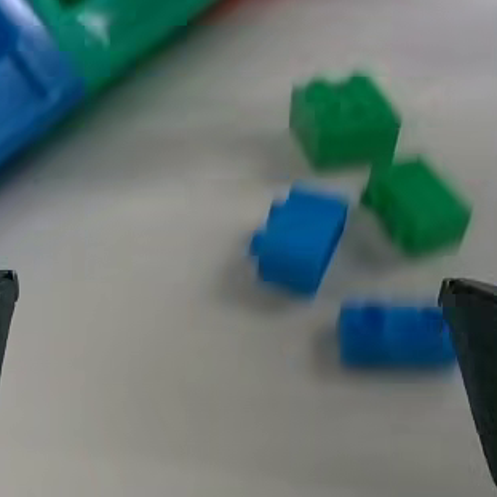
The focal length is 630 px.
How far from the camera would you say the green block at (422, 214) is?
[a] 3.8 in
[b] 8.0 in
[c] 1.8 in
b
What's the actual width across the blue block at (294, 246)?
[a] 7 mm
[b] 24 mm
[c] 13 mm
b
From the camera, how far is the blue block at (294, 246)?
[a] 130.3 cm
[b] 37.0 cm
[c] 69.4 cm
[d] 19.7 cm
d
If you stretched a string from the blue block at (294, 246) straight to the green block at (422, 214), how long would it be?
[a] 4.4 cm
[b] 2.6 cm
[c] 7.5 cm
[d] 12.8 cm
a
